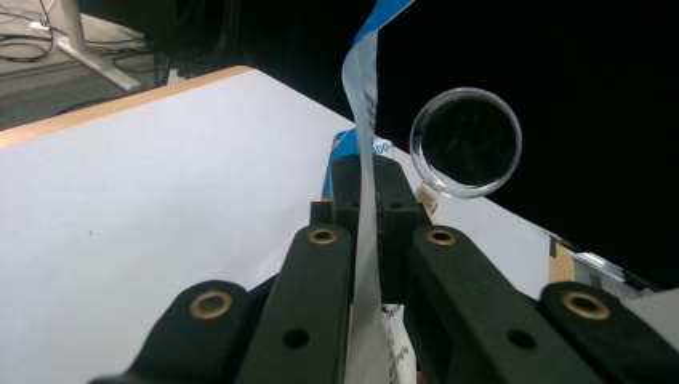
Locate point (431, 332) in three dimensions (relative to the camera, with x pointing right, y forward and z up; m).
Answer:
(0.019, 0.071, -0.029)

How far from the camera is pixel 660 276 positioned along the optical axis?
1.149 metres

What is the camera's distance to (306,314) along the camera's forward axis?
5.6 centimetres

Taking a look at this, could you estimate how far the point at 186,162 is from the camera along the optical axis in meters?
0.365

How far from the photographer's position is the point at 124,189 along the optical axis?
0.318 m

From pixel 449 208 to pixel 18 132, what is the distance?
1.556 ft

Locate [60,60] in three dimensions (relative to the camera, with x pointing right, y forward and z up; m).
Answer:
(-1.253, 1.551, 0.593)

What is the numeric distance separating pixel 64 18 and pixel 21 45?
244 mm

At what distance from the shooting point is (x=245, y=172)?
0.379 m

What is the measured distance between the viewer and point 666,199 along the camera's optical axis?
3.150 ft

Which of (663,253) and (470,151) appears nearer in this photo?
(470,151)

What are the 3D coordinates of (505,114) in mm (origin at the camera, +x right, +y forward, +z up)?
(115, 238, 53)

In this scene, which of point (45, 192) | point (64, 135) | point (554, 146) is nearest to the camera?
point (45, 192)

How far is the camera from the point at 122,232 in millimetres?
285

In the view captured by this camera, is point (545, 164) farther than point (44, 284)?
Yes

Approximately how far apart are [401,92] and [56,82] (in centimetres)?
143.4

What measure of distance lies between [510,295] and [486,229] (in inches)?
15.85

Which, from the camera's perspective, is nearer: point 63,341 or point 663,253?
point 63,341

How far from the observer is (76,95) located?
1403 mm

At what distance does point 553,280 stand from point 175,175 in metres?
0.435

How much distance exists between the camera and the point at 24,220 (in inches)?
10.65

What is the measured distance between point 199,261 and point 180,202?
0.069 m

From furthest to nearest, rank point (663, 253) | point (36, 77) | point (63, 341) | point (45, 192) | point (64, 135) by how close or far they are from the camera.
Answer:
point (36, 77), point (663, 253), point (64, 135), point (45, 192), point (63, 341)
